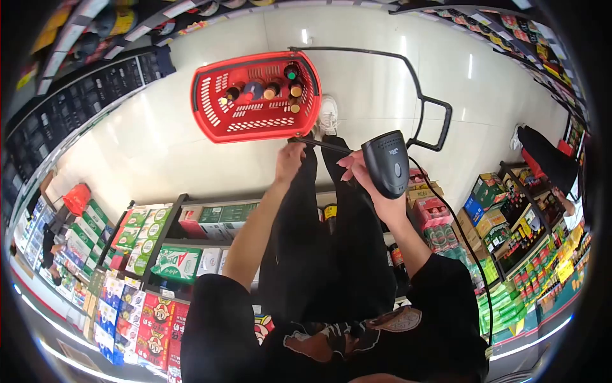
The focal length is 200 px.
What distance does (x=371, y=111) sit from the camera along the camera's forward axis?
3.031ft

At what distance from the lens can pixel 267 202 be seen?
449 mm

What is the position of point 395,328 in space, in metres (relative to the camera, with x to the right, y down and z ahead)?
(0.146, 0.214, 0.210)

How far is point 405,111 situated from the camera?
35.20 inches

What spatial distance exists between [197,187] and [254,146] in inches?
21.20

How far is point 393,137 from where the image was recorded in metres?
0.226

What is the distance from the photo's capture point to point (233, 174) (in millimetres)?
1313

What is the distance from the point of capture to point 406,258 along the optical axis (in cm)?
31.1

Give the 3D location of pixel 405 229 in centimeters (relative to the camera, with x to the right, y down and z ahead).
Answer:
(17.6, 7.3, 28.5)

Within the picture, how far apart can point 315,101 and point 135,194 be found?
1749 millimetres

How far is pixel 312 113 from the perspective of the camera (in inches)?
26.08

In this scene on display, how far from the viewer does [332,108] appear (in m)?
0.895

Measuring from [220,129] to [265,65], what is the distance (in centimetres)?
38.4

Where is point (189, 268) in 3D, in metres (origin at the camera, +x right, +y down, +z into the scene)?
(-0.569, 0.433, 0.841)

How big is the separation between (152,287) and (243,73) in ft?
6.494

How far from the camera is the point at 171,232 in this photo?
109.2 cm

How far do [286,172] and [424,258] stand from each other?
369 mm
